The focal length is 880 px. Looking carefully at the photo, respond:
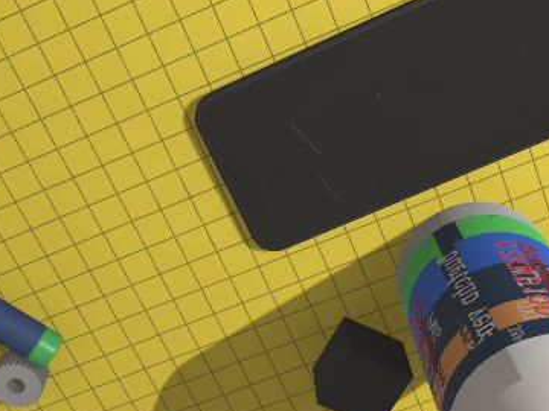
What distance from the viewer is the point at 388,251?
1.315 feet

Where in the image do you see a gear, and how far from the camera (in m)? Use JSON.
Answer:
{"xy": [17, 379], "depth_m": 0.416}

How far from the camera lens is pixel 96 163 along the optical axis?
1.250ft

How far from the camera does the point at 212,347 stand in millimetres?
417

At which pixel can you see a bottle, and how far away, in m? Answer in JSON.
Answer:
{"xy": [545, 393], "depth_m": 0.264}

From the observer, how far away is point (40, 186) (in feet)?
1.261

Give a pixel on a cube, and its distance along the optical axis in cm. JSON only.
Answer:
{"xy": [362, 373], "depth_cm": 38.7}

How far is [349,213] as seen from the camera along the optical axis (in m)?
0.384

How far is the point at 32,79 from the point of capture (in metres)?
0.367

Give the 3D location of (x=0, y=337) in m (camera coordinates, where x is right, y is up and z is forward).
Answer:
(-0.124, -0.060, 0.392)

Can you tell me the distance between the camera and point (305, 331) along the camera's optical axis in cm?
41.5

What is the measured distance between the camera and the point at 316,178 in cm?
37.8

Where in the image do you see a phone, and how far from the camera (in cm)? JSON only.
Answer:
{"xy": [406, 99], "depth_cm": 36.6}
